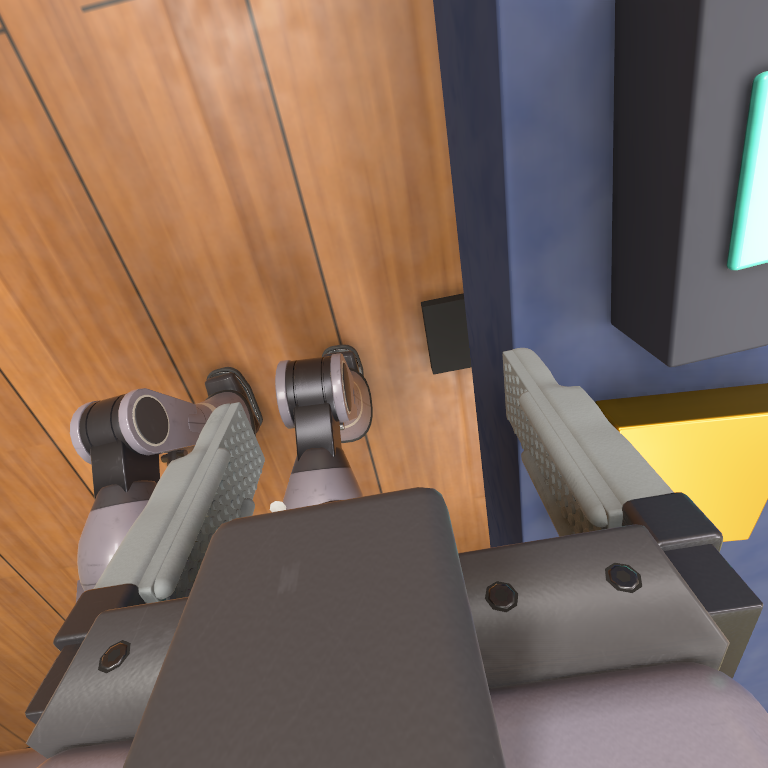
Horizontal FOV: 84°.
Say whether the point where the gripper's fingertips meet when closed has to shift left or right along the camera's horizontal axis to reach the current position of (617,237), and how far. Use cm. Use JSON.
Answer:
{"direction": "right", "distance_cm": 10.8}

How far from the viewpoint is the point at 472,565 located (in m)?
0.07

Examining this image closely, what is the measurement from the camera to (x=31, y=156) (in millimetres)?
825

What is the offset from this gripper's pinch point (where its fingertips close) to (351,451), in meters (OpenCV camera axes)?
(-0.091, 0.185, 1.058)

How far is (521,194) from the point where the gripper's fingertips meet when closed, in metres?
0.12

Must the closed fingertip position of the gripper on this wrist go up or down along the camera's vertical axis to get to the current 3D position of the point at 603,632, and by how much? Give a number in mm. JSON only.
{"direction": "down", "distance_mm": 24}

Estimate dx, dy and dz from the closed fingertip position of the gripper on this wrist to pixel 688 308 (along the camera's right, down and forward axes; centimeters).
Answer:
(12.0, -3.8, 0.5)

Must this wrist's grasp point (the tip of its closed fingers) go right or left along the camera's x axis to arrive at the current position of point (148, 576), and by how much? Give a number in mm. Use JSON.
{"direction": "left", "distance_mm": 49}

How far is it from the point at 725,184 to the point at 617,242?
5.2 cm

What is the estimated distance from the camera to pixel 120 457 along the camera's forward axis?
63.9 centimetres

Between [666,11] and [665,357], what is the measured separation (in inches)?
4.64

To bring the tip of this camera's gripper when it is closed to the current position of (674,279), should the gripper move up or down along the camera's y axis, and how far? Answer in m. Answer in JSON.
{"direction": "up", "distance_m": 0.048}

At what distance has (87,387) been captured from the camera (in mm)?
1081

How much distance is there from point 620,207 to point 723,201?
44 mm

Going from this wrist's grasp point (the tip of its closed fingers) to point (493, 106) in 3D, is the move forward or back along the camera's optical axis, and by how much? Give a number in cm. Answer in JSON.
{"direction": "forward", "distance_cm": 2.3}

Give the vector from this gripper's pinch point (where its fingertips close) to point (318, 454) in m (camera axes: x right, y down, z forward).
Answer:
(-0.091, 0.092, 0.446)

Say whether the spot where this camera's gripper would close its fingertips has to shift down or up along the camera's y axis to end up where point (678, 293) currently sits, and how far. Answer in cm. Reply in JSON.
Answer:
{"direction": "up", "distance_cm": 4.3}

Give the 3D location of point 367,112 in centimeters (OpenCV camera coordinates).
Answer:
(-3.2, -52.0, 81.0)

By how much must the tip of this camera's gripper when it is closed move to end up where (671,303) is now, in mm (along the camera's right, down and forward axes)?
(114, -40, 6)

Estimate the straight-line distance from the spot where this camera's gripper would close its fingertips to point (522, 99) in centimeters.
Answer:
13.6
